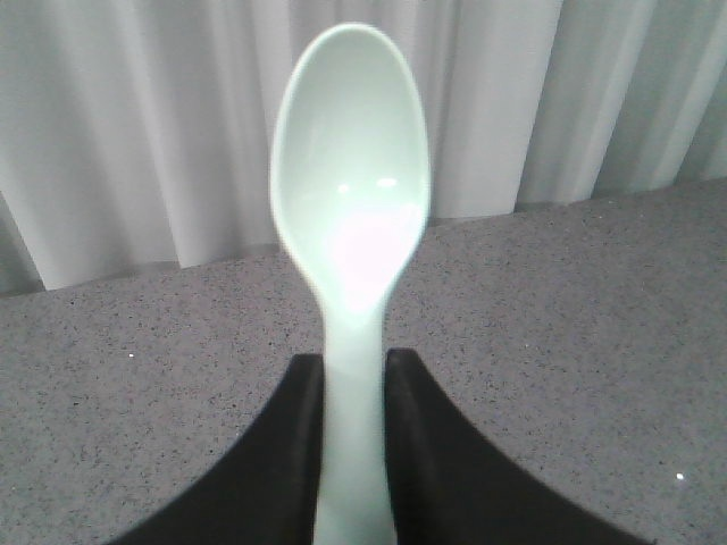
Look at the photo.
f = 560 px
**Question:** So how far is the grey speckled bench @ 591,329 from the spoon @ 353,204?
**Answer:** 522 mm

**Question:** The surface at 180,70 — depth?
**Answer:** 551 mm

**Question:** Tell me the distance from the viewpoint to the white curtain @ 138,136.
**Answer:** 586 mm

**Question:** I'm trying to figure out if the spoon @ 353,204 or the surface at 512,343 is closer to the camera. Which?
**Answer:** The spoon @ 353,204

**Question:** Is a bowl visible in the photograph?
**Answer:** No, there is no bowl visible in the photograph.

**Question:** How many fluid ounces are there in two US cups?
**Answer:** There are 16 US fluid ounces in two US cups.

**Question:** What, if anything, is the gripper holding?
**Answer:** A pale green spoon

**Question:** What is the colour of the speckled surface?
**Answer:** The speckled surface is grey.

